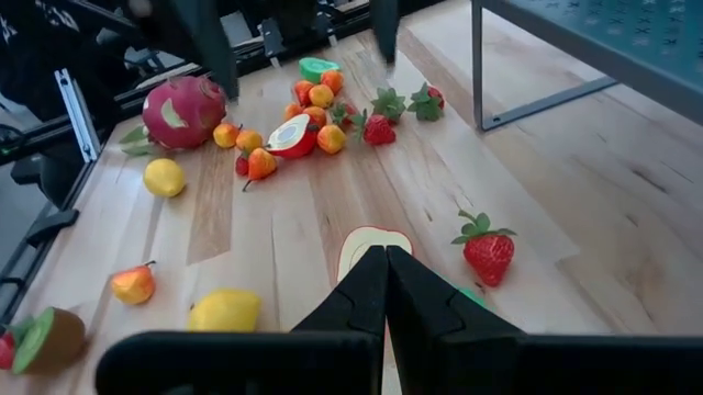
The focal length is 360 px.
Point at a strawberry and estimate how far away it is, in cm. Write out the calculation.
Pixel: (489, 247)
Endpoints: (459, 236), (510, 261)
Size in pixels = √((510 - 459)² + (261 - 236)²) = 57 px
True size ≈ 3.7 cm
Distance from the camera = focal length · true size / size in pixels = 360 · 3.7 / 57 = 23.4 cm
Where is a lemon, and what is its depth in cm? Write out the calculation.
Pixel: (165, 177)
Endpoints: (143, 177), (183, 177)
Size in pixels = 183 - 143 = 40 px
True size ≈ 4.3 cm
Distance from the camera = focal length · true size / size in pixels = 360 · 4.3 / 40 = 38.7 cm
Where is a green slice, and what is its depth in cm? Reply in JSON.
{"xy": [313, 66], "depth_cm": 51.2}
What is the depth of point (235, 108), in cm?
54.7
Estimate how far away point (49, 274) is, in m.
0.384
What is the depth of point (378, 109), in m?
0.390
